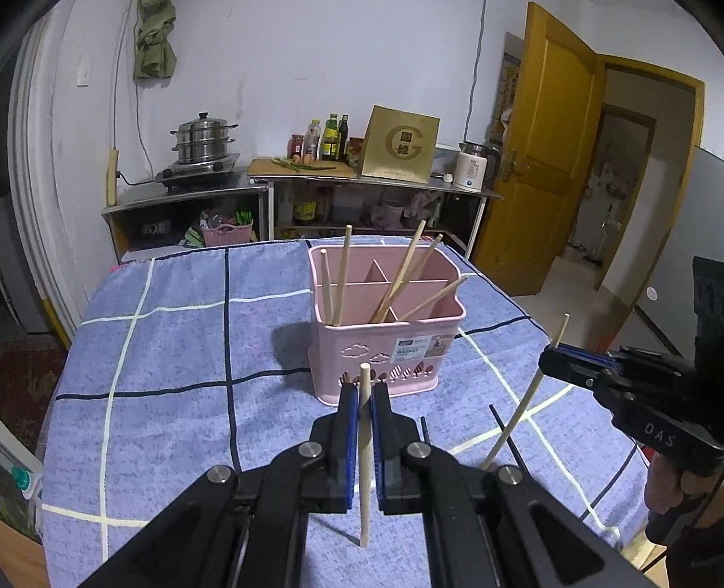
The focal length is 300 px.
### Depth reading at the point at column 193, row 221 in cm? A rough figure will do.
114

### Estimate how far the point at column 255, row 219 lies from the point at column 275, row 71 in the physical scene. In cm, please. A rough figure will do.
82

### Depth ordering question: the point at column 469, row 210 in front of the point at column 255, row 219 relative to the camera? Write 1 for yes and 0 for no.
0

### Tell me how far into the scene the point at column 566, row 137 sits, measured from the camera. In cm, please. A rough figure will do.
129

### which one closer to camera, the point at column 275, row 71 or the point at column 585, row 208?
point at column 275, row 71

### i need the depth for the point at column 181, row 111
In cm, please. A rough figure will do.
109

